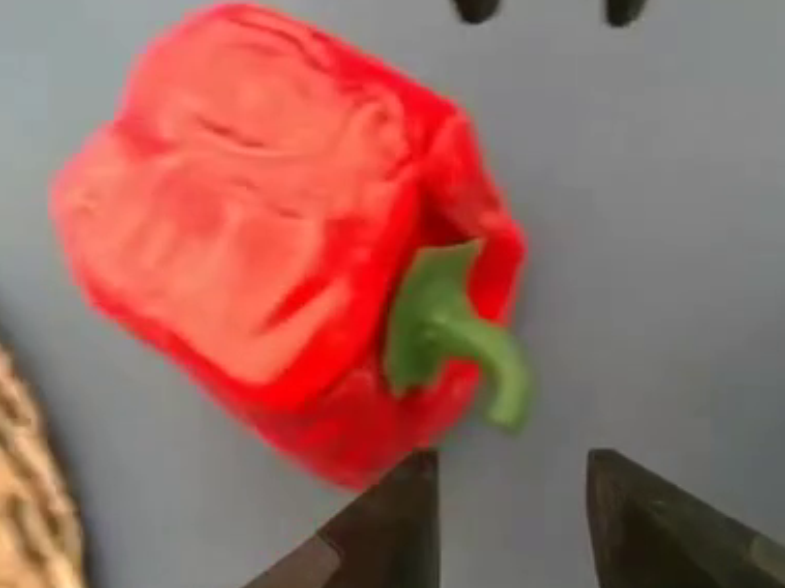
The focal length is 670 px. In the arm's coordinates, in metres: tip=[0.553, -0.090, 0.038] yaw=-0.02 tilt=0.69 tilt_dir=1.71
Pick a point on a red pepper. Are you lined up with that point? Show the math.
Red pepper: at (291, 234)
Spot straight below the gripper: (519, 507)
Gap right in the picture ≈ -0.029 m
Gap up in the picture ≈ 0.029 m
Picture right, in the arm's axes = (cos(yaw), sin(yaw)) = (cos(-0.02), sin(-0.02)) = (1.000, -0.020)
Picture up, in the arm's axes = (-sin(yaw), cos(yaw)) = (0.020, 1.000)
Move = gap right × picture right + gap up × picture up = -0.029 × (1.000, -0.020) + 0.029 × (0.020, 1.000) = (-0.028, 0.030) m
New position = tip + move = (0.553, -0.090) + (-0.028, 0.030) = (0.525, -0.060) m
Length of the move = √((-0.028)² + 0.030²) = 0.041 m
Lined up (within 0.02 m)? 0.041 ≥ 0.02, so no
